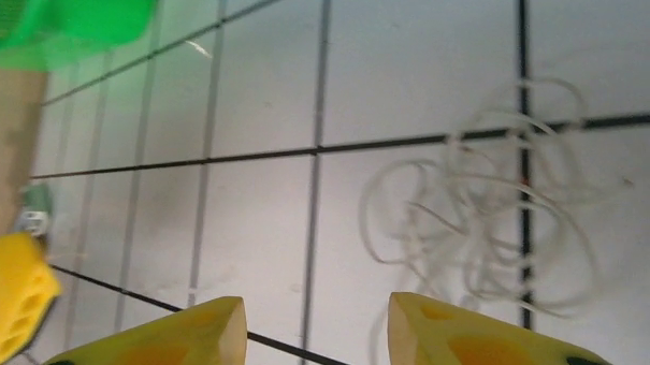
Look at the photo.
Operator: Suppose the image is cut in two down the middle and only the right piece is saved. Is the part of the green basket at (25, 22) in the saved piece?
Robot: No.
Operator: For the green basket at (25, 22) to come early in a sideways sweep across the picture, which side should the sweep start on, right or left?
Robot: Left.
